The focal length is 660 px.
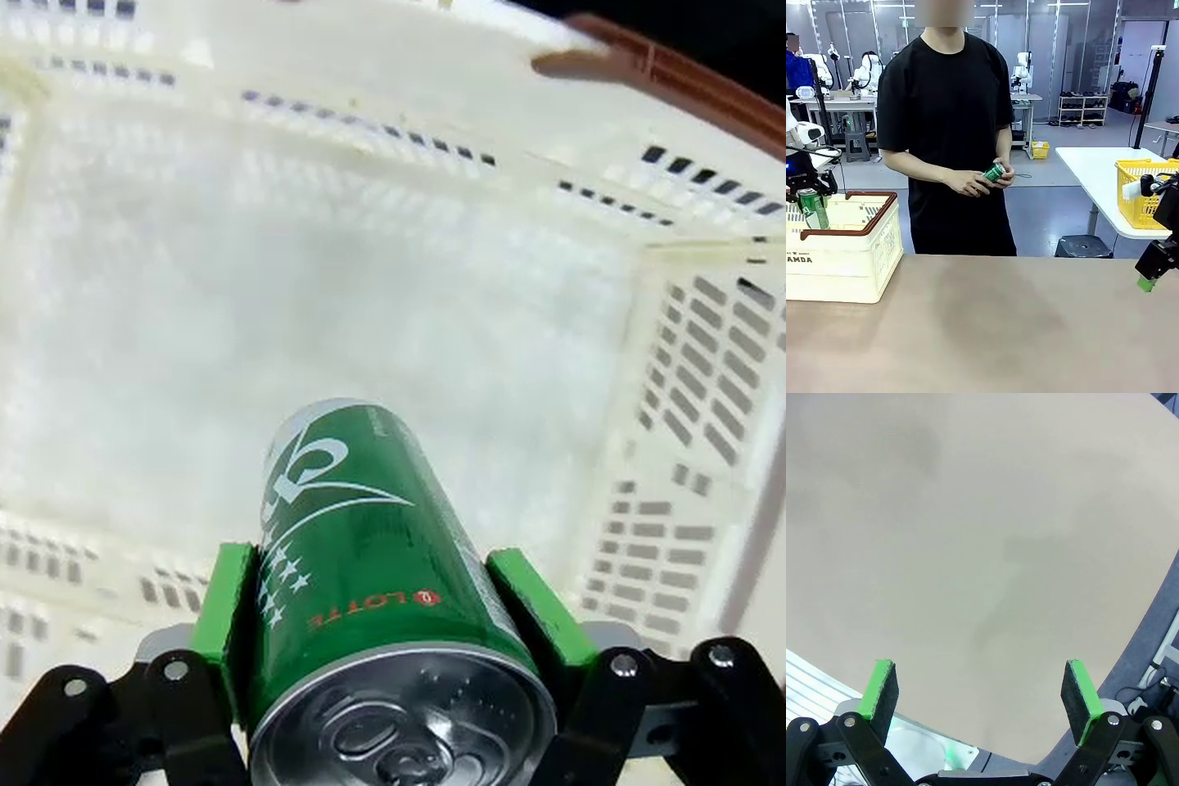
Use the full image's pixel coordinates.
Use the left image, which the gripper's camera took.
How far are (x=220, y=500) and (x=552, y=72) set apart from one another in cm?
27.8

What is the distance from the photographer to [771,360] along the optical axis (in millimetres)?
252

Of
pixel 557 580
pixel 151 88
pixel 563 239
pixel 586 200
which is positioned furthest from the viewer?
pixel 557 580

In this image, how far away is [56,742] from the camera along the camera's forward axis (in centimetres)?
7.9

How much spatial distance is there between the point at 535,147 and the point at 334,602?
202 mm

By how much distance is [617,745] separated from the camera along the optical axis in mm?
81

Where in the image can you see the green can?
[360,494]

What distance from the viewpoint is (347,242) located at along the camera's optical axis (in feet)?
1.13

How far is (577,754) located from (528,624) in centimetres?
4.1

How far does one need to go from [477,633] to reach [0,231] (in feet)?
1.07

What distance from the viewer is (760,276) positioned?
26.4 centimetres

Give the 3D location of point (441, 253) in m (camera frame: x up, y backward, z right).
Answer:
(0.075, -0.352, 0.026)

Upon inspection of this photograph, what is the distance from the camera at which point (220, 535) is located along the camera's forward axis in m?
0.36

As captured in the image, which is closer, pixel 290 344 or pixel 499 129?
pixel 499 129

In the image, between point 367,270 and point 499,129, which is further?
point 367,270

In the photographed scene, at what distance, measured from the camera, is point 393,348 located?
35.6 centimetres

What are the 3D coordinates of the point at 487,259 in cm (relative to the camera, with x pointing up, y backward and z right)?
(7.3, -35.6, 5.2)

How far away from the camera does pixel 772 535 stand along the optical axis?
0.752 feet
